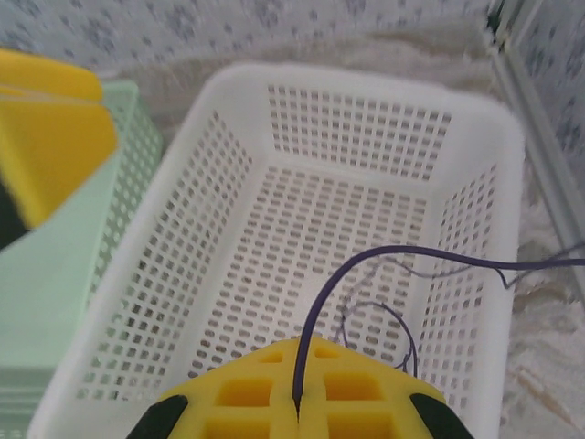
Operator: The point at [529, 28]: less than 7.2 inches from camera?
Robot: no
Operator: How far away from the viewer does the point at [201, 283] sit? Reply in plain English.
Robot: It's 13.2 inches away.
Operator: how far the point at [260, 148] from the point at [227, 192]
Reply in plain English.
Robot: approx 2.5 inches
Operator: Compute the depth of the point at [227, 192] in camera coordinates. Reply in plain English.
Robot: Close to 13.8 inches.
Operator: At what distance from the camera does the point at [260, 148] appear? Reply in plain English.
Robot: I'd say 14.9 inches.
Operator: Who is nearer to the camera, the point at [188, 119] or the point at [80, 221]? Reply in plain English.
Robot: The point at [188, 119], by the look of it.
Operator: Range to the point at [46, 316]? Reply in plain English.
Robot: It's about 14.1 inches away.
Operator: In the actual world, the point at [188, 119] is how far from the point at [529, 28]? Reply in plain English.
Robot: I'd say 17.6 inches.
